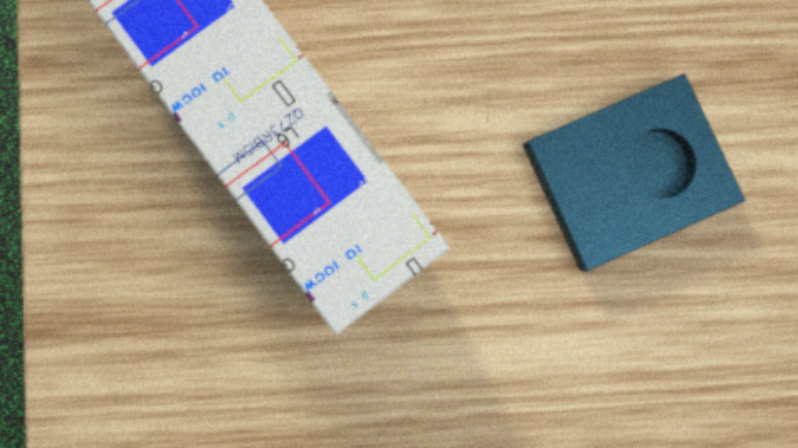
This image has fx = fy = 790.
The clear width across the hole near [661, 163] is 1.2 inches.
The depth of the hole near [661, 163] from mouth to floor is 0.3 inches.
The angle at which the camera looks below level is 85°.
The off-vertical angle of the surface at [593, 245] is 90°.
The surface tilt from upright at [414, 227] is 90°.
